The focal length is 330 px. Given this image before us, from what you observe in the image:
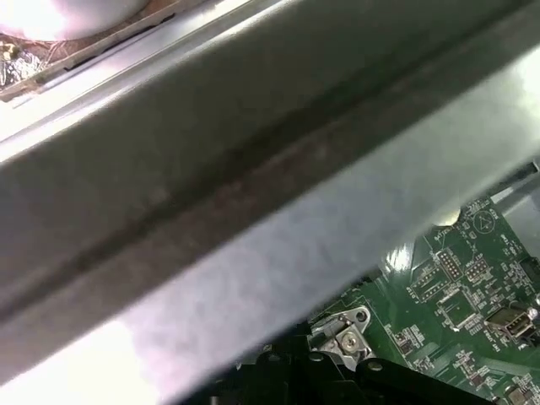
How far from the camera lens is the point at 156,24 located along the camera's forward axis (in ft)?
0.676

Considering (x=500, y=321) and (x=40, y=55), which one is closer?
(x=500, y=321)

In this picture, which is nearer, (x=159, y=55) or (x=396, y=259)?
(x=396, y=259)

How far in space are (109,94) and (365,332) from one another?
0.657 ft

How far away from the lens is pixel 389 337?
0.171 m

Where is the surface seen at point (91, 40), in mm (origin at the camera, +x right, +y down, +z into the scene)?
(-106, -98, 196)

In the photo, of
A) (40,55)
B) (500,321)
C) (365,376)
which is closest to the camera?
(365,376)

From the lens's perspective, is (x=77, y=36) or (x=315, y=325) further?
(x=77, y=36)

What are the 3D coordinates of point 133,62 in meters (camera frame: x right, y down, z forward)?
(-0.084, -0.089, 0.204)

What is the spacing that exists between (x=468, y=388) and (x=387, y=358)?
45 millimetres

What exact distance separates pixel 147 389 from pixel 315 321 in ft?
0.269

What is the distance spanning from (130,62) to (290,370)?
195mm

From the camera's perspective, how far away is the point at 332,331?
0.542 ft

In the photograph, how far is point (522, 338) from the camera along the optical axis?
17.3 centimetres

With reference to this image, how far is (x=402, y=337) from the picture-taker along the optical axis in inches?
6.75

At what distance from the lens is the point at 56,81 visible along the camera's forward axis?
199mm

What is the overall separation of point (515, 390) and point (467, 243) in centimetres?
7.8

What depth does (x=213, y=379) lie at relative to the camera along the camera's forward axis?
134mm

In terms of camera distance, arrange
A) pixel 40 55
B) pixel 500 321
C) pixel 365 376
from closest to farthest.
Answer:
pixel 365 376, pixel 500 321, pixel 40 55

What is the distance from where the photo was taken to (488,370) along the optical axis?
17.2cm

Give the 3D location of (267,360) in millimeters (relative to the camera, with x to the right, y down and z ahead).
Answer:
(-1, 69, 149)

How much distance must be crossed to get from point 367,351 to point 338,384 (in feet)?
0.144

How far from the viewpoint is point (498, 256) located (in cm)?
18.0
